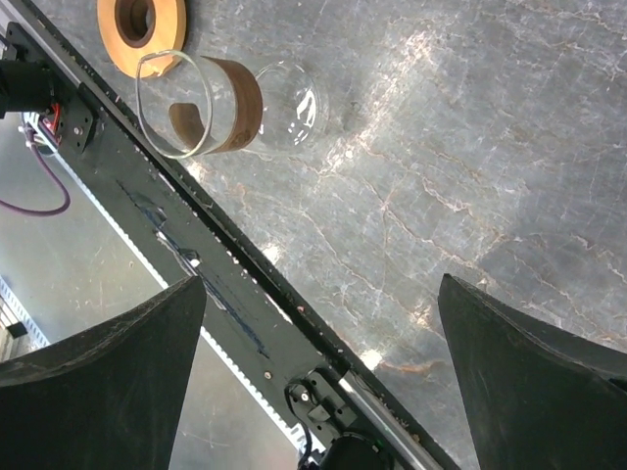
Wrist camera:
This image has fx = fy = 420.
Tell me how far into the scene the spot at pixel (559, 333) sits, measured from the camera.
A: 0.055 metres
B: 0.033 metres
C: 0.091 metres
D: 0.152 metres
C
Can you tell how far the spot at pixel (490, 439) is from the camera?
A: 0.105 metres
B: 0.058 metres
A
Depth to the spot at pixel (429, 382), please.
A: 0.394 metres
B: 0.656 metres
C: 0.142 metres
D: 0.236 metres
A
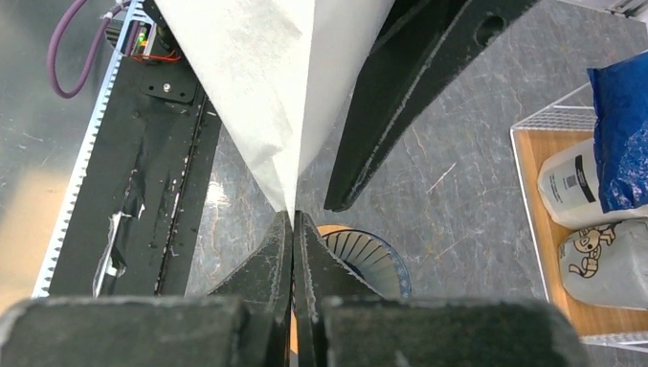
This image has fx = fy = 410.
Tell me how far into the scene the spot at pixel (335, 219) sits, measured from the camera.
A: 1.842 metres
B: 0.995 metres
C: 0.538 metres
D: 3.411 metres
C
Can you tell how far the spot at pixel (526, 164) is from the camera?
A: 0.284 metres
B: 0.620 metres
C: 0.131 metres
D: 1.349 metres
B
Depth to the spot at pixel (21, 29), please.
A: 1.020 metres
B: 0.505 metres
B
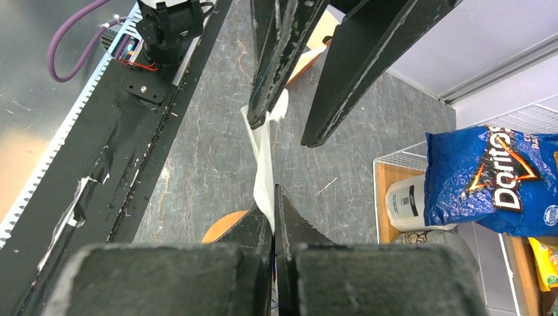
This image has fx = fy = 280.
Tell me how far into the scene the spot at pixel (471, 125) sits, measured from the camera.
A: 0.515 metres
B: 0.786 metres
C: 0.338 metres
B
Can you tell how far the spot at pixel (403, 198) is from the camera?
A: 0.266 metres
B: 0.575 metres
B
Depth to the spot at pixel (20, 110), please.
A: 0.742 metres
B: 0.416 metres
B
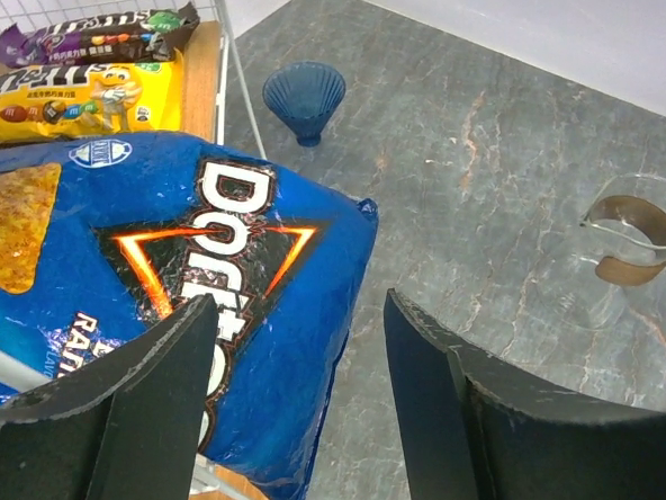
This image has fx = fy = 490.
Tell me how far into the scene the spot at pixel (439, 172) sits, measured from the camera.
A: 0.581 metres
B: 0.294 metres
A
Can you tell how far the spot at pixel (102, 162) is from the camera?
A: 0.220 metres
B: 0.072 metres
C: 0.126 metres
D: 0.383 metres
A
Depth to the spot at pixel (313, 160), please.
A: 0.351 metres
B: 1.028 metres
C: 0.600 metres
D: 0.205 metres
C
